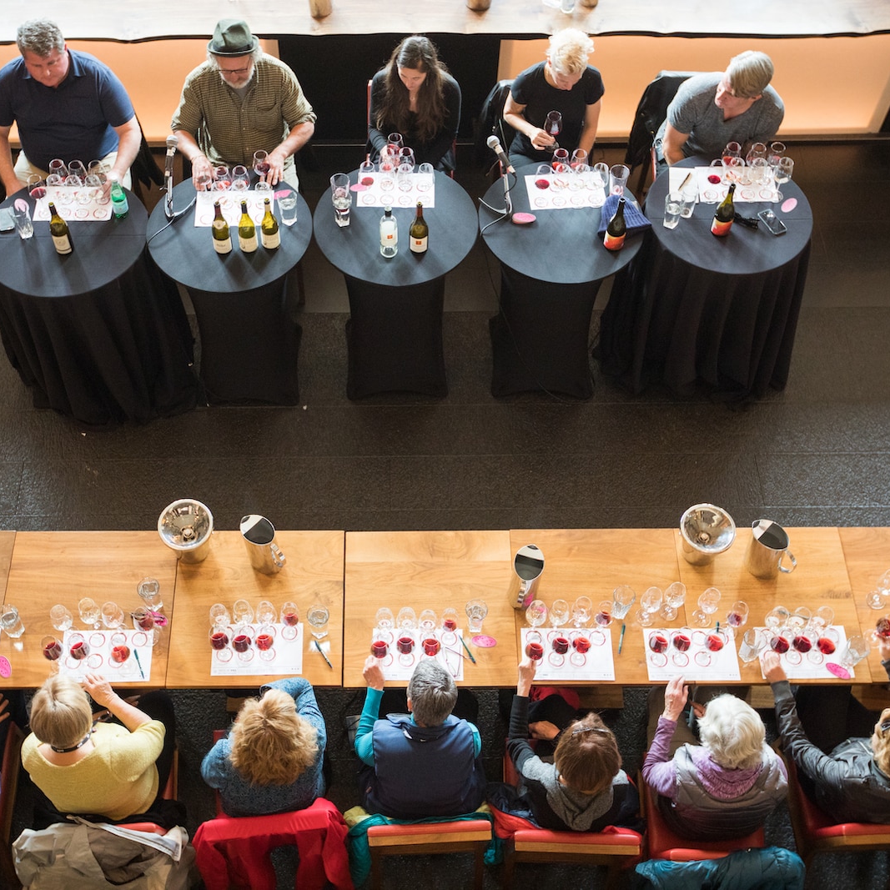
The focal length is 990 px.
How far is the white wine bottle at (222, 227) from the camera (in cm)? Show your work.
Endpoints: (217, 201), (223, 254)
Actual size ≈ 23.7 cm
Apparent size = √((223 - 217)² + (254 - 201)²) = 53 px
Distance = focal length × actual size / apparent size = 990 × 23.7 / 53 = 442.7 cm
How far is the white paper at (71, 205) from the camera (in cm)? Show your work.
Endpoints: (34, 205), (111, 205)
Actual size ≈ 35.9 cm
Apparent size = 111 - 34 = 77 px
Distance = focal length × actual size / apparent size = 990 × 35.9 / 77 = 461.6 cm
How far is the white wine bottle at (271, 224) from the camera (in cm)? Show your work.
Endpoints: (268, 199), (271, 249)
Actual size ≈ 22.7 cm
Apparent size = √((271 - 268)² + (249 - 199)²) = 50 px
Distance = focal length × actual size / apparent size = 990 × 22.7 / 50 = 449.5 cm
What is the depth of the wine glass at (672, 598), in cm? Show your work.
Endpoints: (676, 581), (672, 620)
Actual size ≈ 14.4 cm
Apparent size = √((676 - 672)² + (620 - 581)²) = 39 px
Distance = focal length × actual size / apparent size = 990 × 14.4 / 39 = 365.5 cm
